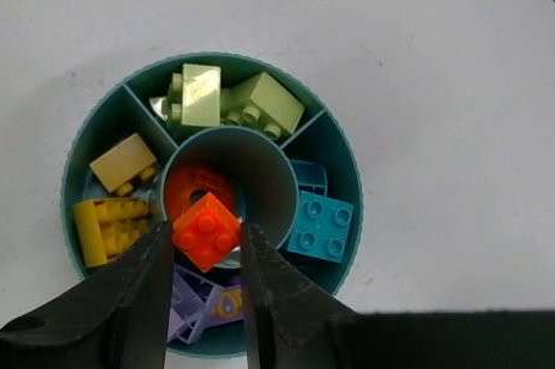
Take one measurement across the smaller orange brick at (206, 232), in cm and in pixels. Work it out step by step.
True span ~ 1.8 cm
Opposite edges: (186, 253), (228, 211)
Apparent span = sqrt((228 - 186)**2 + (253 - 211)**2) = 59 px
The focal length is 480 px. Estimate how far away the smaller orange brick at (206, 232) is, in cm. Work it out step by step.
Distance = focal length * true span / apparent span = 480 * 1.8 / 59 = 14.6 cm
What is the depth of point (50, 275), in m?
0.300
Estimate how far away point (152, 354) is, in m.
0.106
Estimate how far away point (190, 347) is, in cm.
22.8
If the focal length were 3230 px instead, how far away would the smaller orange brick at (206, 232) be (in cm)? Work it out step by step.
Distance = focal length * true span / apparent span = 3230 * 1.8 / 59 = 98.5 cm
